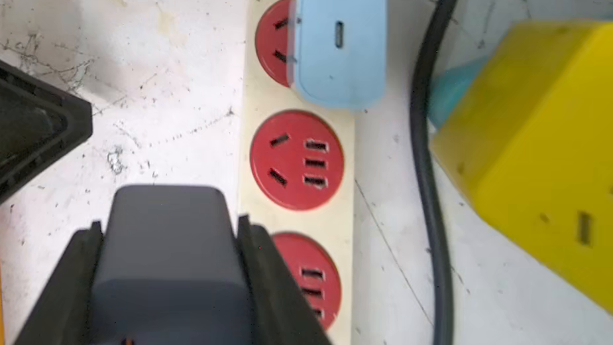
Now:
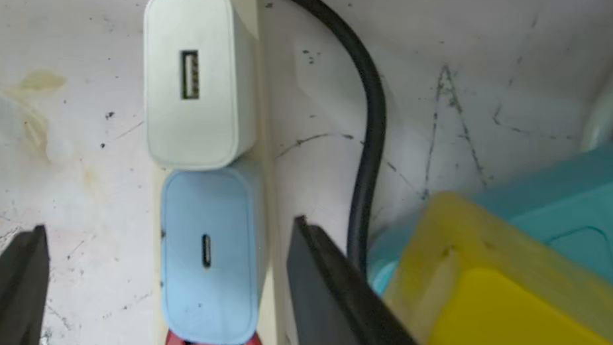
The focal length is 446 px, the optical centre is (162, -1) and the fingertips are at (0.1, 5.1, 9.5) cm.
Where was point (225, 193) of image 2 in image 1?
out of view
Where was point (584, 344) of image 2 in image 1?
out of view
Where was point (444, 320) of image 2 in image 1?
[565, 68]
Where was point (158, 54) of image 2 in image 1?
out of view
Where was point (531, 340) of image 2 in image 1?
out of view
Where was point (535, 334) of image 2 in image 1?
out of view
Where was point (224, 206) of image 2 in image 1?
out of view
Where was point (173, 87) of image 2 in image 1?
out of view
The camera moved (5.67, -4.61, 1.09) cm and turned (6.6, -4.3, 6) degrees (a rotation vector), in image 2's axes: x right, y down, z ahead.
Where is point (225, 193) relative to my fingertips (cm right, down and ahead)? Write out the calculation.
Same point in image 1: out of view, so can't triangulate
Depth ≈ 12.7 cm
Right of the camera ≈ 1.8 cm
Down from the camera ≈ 5.2 cm
Offset = (right, down, depth) - fingertips = (1.8, 5.2, 12.7) - (0.1, 5.1, 9.5) = (1.7, 0.1, 3.2) cm
Between the fingers? no
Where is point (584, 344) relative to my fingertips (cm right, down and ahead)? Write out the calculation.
Same point in image 1: out of view, so can't triangulate
Depth ≈ 8.5 cm
Right of the camera ≈ 8.1 cm
Down from the camera ≈ 6.2 cm
Offset = (right, down, depth) - fingertips = (8.1, 6.2, 8.5) - (0.1, 5.1, 9.5) = (8.0, 1.1, -1.0) cm
Between the fingers? no
